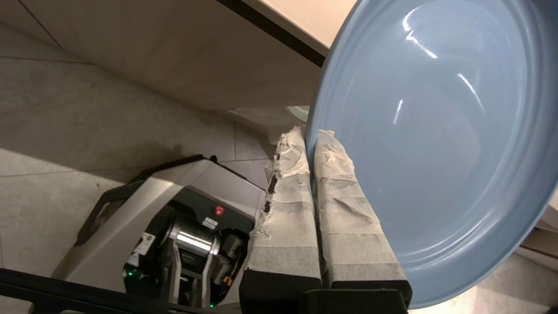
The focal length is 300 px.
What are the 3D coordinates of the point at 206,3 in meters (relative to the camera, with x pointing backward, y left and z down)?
(-0.250, 0.059, -0.126)

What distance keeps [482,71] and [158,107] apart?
1.01 m

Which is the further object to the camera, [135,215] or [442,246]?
[135,215]

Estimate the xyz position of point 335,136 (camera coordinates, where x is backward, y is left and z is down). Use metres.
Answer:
(-0.148, -0.028, -0.010)

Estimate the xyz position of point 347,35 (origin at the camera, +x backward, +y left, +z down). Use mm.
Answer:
(-120, -27, -48)

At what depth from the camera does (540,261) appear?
2.44 m

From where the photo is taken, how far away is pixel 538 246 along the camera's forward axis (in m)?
1.45

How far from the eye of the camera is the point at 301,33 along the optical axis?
23.3 cm

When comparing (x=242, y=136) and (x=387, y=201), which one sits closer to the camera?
(x=387, y=201)

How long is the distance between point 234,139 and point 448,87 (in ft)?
3.39

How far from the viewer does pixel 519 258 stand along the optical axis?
233.3 centimetres

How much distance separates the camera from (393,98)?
0.16 metres

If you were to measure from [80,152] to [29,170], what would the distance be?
0.14 m

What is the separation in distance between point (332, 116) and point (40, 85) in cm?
104.3

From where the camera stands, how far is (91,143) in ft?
3.12

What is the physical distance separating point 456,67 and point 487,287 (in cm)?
264.9

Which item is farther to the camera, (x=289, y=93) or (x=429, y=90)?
(x=289, y=93)

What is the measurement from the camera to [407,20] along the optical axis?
0.14 metres

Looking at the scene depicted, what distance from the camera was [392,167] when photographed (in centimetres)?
16.7

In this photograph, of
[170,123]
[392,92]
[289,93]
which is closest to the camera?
[392,92]

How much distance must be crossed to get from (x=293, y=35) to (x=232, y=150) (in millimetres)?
944

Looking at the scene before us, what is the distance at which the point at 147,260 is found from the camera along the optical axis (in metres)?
0.90

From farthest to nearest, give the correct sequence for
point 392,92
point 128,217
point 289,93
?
1. point 128,217
2. point 289,93
3. point 392,92
